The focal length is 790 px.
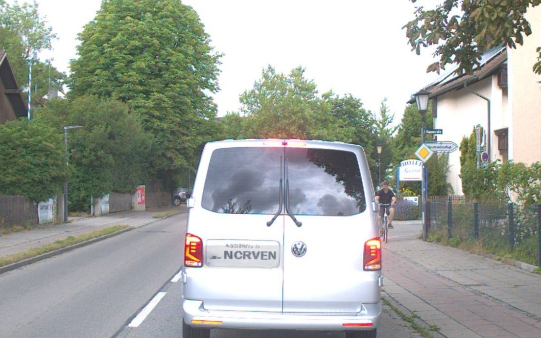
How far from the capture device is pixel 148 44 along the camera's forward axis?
52447mm

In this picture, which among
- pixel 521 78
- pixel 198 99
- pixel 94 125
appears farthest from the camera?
pixel 198 99

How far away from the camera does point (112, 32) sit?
174 ft

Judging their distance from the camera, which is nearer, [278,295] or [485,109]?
[278,295]

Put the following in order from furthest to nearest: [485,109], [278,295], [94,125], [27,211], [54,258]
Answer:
[485,109], [94,125], [27,211], [54,258], [278,295]

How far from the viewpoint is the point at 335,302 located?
22.3 ft

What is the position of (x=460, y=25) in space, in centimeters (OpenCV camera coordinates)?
(213, -153, 891)

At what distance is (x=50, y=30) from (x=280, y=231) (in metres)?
49.2

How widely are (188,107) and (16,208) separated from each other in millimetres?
28820

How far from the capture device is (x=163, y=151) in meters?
51.6

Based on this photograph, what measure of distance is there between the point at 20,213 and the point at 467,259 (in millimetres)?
15510

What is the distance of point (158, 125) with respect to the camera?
50634 mm

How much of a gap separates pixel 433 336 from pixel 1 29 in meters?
45.9

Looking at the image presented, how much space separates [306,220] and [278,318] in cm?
92

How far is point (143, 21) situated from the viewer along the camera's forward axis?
55.9m

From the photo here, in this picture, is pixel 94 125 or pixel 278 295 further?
pixel 94 125

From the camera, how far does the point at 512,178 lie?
17.2 metres

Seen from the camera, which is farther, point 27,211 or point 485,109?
point 485,109

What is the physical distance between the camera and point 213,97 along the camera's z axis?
5815 cm

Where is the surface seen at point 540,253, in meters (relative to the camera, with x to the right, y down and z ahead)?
(4.89, 1.46, 14.37)

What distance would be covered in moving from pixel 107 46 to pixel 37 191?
25852 millimetres

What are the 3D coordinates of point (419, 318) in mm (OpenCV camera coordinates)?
(1820, 1742, 9615)

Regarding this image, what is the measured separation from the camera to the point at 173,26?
181 feet
